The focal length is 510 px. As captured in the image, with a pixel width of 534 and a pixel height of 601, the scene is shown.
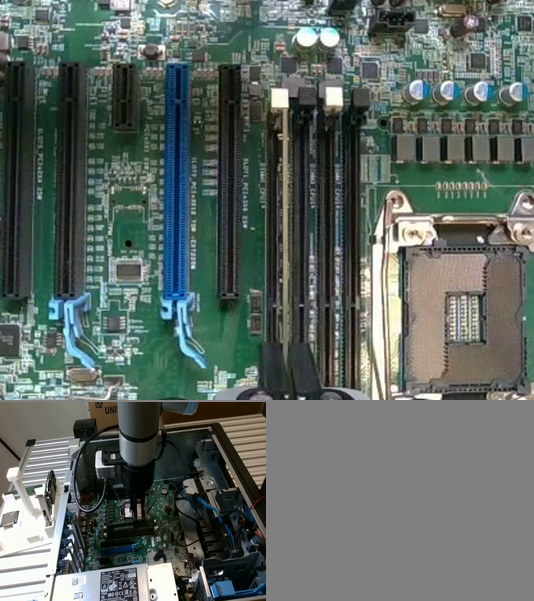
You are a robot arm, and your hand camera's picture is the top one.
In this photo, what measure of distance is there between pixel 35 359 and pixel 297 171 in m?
0.127

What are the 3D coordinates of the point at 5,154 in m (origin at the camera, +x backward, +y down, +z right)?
(-0.190, -0.018, -0.101)

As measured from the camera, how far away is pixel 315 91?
188 millimetres

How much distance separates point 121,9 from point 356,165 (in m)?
0.114

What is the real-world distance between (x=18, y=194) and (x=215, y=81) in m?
0.089

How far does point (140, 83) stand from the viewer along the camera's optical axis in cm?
19.8

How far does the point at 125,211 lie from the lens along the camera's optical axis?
0.653ft

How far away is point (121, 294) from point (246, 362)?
0.057 metres

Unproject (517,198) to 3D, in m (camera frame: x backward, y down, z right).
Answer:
(-0.214, -0.001, 0.105)

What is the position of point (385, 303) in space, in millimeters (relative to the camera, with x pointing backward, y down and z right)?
(-191, 38, 44)

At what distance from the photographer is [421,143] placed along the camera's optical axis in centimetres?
20.6

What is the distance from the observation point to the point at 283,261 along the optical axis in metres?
0.201

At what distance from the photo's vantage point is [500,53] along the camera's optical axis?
0.212 metres

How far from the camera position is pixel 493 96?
212 millimetres

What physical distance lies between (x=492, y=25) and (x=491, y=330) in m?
0.128

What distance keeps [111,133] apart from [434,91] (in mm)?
133

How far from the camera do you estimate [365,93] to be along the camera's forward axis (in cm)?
18.9

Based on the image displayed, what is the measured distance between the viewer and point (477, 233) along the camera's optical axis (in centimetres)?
21.1
